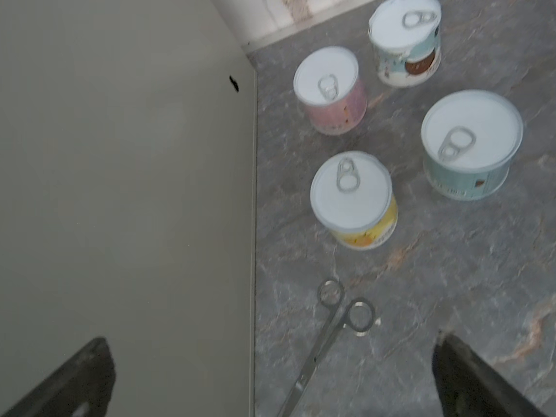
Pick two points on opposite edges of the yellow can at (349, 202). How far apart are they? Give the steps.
Physical size ≈ 7.3 cm
Edge pixels: (313, 211), (393, 192)
Apparent size = √((393 − 313)² + (211 − 192)²) = 82 px
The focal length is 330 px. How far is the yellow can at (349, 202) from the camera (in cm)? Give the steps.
Depth = focal length × physical size ÷ apparent size = 330 × 7.3 ÷ 82 = 29.4 cm
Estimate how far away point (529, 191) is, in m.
0.301
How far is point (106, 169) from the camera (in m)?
0.212
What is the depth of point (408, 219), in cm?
33.4
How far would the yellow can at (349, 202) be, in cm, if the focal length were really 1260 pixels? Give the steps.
Depth = focal length × physical size ÷ apparent size = 1260 × 7.3 ÷ 82 = 112.2 cm
